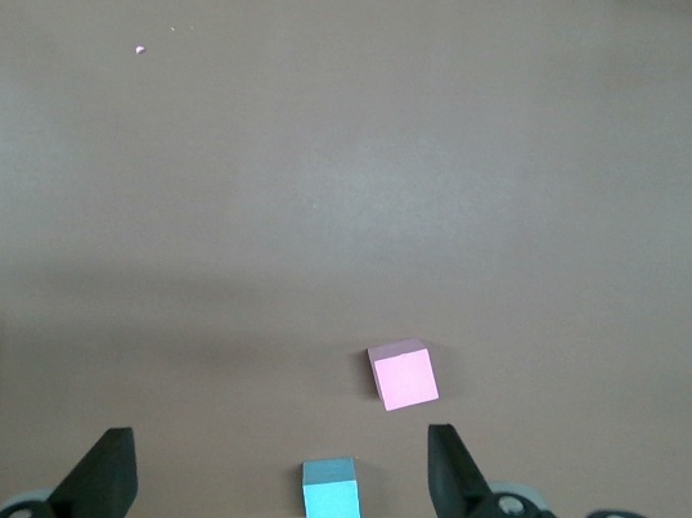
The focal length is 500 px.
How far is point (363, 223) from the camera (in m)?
0.60
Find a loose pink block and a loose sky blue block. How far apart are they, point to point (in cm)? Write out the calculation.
Loose pink block: pixel (404, 374), depth ≈ 55.6 cm
Loose sky blue block: pixel (332, 495), depth ≈ 55.7 cm
Offset in the image plane ≈ 15.9 cm
Depth offset = 55.7 - 55.6 = 0.1 cm
Distance = sqrt(offset in the image plane^2 + depth offset^2) = sqrt(15.9^2 + 0.1^2) = 15.9 cm
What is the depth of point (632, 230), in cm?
61.0
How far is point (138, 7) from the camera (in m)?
0.58
